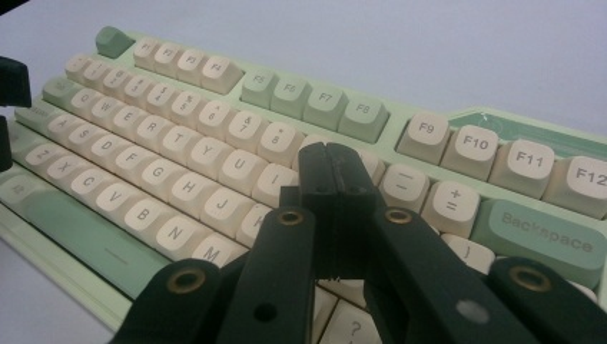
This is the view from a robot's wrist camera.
point (212, 188)–point (32, 111) distance (millimeters)	132
point (561, 83)–point (125, 72) distance (millimeters)	261
point (205, 46)–point (424, 304) distance (millimeters)	258
point (173, 158) depth value (millimeters)	148
point (424, 304) z distance from camera (millimeters)	51
point (212, 188) depth estimate (millimeters)	132
camera range to point (125, 72) (millimeters)	180
depth order point (32, 111) vs point (205, 46) - farther	point (205, 46)
